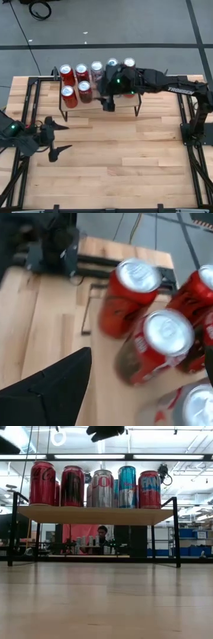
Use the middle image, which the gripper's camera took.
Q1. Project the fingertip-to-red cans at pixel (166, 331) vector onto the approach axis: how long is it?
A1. 8.8 centimetres

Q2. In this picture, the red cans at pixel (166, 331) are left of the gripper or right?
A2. right

